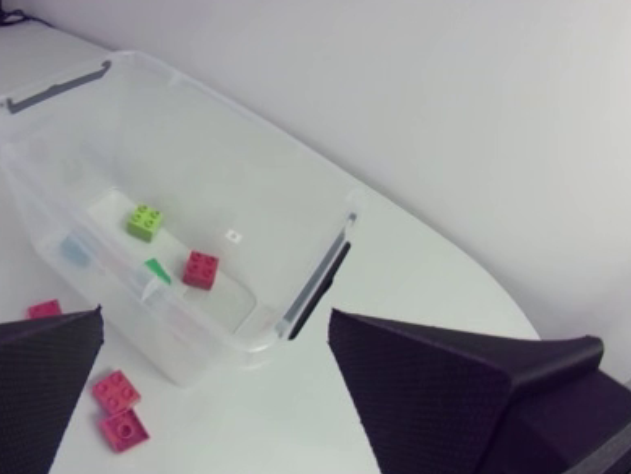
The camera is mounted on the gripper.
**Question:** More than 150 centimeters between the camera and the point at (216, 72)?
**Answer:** no

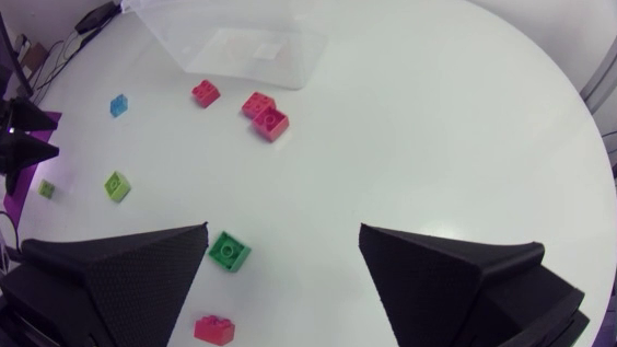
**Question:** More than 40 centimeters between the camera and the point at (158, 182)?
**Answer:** no

